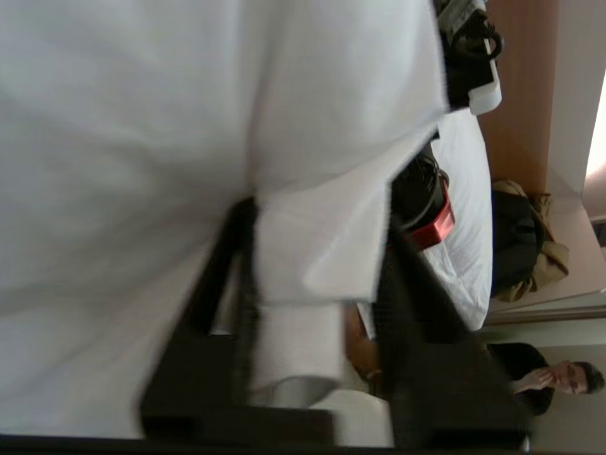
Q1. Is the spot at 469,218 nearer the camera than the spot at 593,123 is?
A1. yes

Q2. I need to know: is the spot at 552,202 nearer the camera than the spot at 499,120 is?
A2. no

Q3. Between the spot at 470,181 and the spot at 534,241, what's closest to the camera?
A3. the spot at 470,181

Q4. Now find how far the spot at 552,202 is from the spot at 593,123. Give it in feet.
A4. roughly 1.5 feet

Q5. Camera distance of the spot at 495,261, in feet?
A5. roughly 4.7 feet

